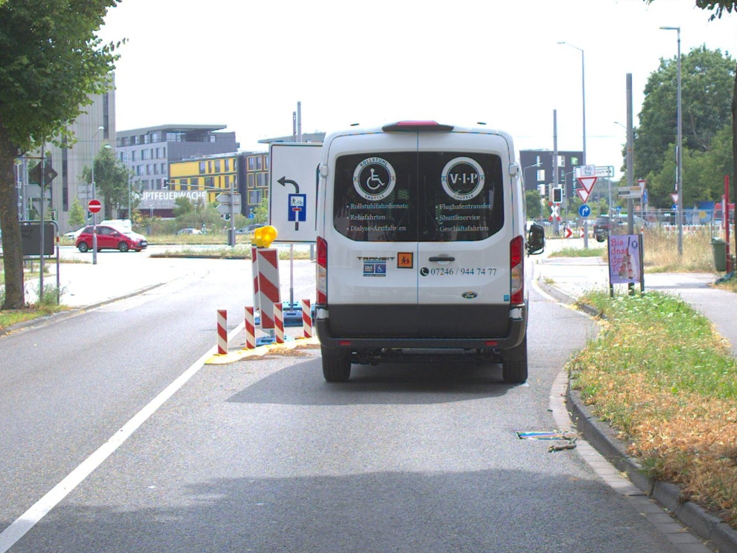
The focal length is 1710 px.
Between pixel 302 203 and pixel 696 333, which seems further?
pixel 302 203

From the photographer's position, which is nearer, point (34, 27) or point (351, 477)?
point (351, 477)

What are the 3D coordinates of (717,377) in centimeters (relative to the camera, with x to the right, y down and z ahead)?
(313, 90, 1532)

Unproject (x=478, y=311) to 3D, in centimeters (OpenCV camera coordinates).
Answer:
(97, 31, 1519)

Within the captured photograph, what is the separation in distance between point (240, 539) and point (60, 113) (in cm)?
2256

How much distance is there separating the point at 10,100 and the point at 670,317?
12466 millimetres

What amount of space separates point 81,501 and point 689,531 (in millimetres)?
3303

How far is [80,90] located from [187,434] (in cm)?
1859

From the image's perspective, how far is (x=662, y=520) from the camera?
358 inches

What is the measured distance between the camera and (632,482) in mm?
10491

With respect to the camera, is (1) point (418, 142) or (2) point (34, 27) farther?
(2) point (34, 27)

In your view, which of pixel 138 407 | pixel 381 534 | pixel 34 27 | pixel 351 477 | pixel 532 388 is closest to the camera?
pixel 381 534

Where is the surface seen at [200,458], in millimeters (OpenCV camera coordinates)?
(-1100, 1184, 11231)

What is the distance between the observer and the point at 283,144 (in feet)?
88.5

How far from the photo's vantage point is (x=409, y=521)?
8.92 meters

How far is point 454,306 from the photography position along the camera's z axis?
15.2 metres

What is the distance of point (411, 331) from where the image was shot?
15.2 m

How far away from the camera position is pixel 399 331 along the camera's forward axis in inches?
600

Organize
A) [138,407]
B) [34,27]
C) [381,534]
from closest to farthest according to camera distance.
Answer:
[381,534] → [138,407] → [34,27]

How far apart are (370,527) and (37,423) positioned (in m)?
5.68

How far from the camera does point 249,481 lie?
10.2 m

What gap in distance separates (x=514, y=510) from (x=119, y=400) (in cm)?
669

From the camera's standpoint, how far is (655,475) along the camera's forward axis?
9912 millimetres
